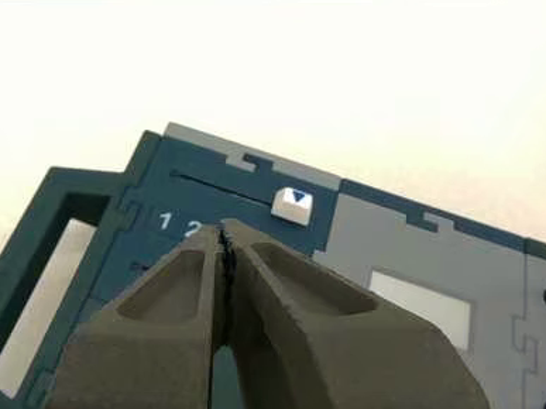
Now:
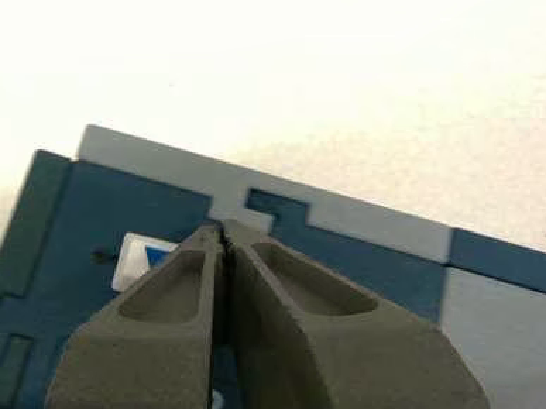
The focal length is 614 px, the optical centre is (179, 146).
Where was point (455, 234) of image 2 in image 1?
[344, 180]
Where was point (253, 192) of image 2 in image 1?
[246, 154]
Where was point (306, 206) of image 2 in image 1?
[272, 162]
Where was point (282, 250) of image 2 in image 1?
on the gripper
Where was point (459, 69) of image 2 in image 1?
[368, 149]
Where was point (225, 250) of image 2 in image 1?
on the gripper
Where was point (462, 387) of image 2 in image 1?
on the gripper
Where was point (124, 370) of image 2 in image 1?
on the gripper
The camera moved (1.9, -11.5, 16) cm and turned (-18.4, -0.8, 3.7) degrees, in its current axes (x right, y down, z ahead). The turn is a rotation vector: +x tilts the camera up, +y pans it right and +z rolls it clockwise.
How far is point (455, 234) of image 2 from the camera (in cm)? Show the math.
Same point in image 1: (344, 180)
Lens distortion: small
Without the rotation = (344, 180) rotated by (18.4, 0.8, -3.7) degrees = (355, -33)
Parallax in y = -33 - 234 = -267 px
Pixels from centre = -33 - 146 = -179 px
Depth = (focal length * move down - pixels from centre * move ahead) / parallax = (614 * (-11.5) - (-179) * 16) / (-267) = (-7061 - (-2864)) / (-267) = -4197 / (-267) = 15.7 cm
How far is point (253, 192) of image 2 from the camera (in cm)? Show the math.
Same point in image 1: (246, 154)
Lens distortion: small
Without the rotation = (246, 154) rotated by (18.4, 0.8, -3.7) degrees = (252, -54)
Parallax in y = -54 - 192 = -246 px
Pixels from centre = -54 - 146 = -200 px
Depth = (focal length * move down - pixels from centre * move ahead) / parallax = (614 * (-11.5) - (-200) * 16) / (-246) = (-7061 - (-3200)) / (-246) = -3861 / (-246) = 15.7 cm
